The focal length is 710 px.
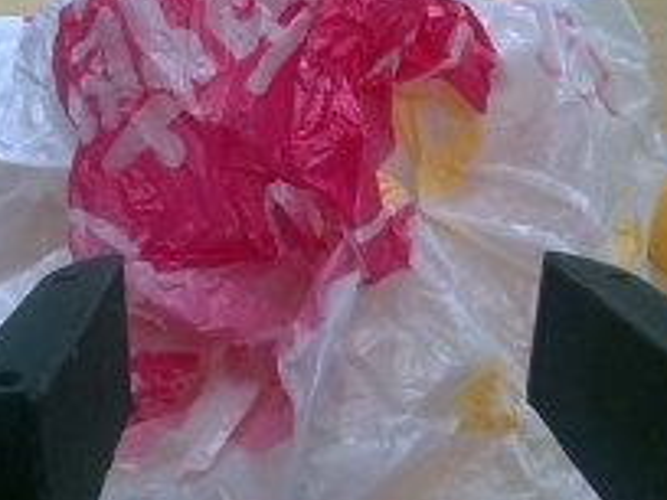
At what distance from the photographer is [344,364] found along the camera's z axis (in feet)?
0.439

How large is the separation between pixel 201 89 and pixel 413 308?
0.200ft

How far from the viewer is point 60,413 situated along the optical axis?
0.069 meters

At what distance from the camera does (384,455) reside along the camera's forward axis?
130 mm

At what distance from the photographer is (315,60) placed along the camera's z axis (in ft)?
0.465

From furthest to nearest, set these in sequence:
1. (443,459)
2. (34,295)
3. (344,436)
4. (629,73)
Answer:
(629,73) → (443,459) → (344,436) → (34,295)

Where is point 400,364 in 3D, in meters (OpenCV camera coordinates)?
(0.012, 0.022, 0.138)

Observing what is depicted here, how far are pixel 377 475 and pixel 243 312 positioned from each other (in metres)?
0.042

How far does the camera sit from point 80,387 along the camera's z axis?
0.076 m

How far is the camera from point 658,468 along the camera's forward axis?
0.259 ft

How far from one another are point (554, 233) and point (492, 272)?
18 mm

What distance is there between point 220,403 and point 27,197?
0.237 ft

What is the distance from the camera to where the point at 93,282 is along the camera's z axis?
0.291ft

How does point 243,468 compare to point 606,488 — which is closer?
point 606,488

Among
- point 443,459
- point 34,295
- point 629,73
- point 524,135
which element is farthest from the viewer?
point 629,73

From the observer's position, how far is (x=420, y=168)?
0.564ft

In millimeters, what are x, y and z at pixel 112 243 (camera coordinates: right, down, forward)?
(-46, -1, 145)

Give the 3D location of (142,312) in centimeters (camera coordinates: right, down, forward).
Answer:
(-4.2, 1.4, 15.3)

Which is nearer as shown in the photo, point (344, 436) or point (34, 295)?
point (34, 295)

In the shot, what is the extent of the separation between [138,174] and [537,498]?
112 millimetres

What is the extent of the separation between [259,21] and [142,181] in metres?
0.040

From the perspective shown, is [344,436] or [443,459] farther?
[443,459]

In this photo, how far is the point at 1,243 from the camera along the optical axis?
0.560 ft
